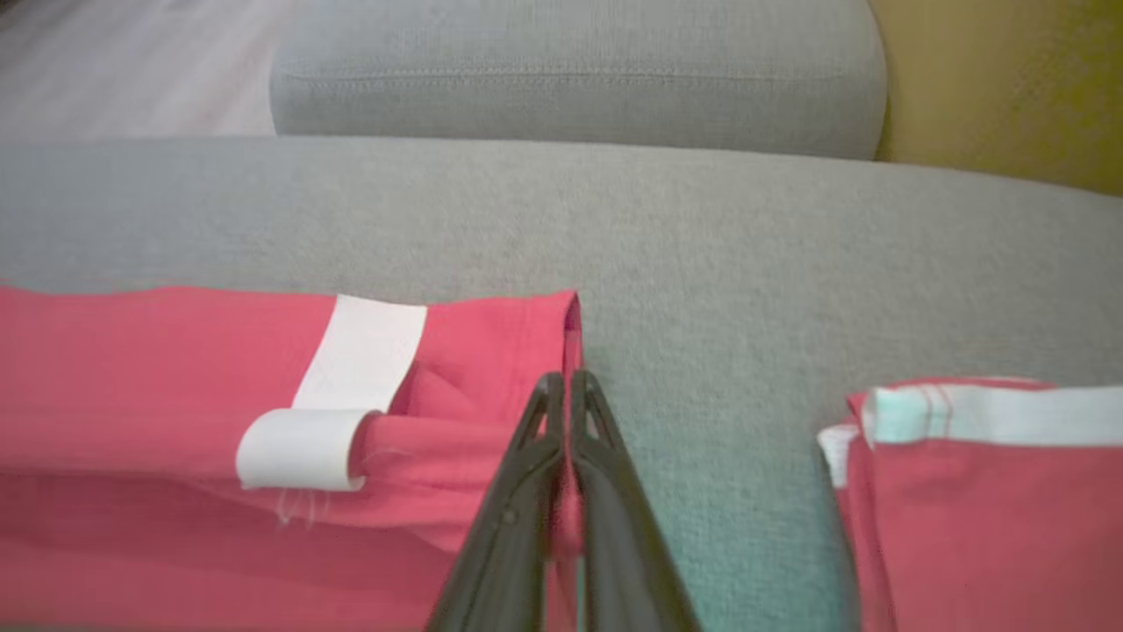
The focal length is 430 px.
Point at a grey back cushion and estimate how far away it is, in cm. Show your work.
Pixel: (570, 70)
Edge pixels: (272, 79), (886, 79)
Apparent size = 886 - 272 = 614 px
Physical size ≈ 51.1 cm
Depth = focal length * physical size / apparent size = 430 * 51.1 / 614 = 35.8 cm
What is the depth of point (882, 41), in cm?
37.8
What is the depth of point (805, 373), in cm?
16.1
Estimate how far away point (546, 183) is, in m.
0.231
